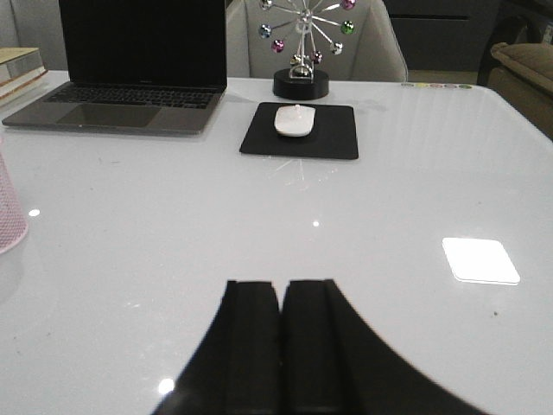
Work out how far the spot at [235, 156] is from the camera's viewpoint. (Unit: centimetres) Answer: 57.5 centimeters
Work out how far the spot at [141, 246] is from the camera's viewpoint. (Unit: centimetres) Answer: 40.9 centimeters
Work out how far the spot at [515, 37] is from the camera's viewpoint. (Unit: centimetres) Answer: 178.6 centimeters
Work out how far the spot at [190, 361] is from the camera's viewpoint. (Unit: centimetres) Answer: 8.0 centimeters
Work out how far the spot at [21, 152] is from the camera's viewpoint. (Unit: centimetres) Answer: 57.5 centimeters
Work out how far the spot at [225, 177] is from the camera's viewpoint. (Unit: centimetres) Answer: 52.5 centimeters
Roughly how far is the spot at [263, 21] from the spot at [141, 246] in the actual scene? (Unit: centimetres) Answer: 72.9 centimeters
